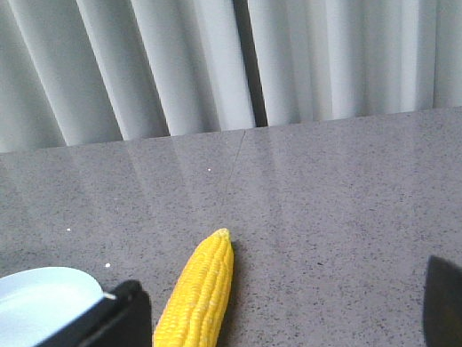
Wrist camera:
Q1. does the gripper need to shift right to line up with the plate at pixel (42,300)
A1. No.

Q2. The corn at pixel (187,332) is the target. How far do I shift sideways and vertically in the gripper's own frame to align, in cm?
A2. It's 7.4 centimeters left and 14.2 centimeters down in the gripper's frame.

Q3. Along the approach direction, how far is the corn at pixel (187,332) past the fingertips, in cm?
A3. 16.7 centimeters from the fingertips.

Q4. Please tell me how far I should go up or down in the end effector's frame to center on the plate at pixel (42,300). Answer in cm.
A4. It's 18.8 centimeters down.

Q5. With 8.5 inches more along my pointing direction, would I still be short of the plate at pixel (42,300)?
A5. Yes.

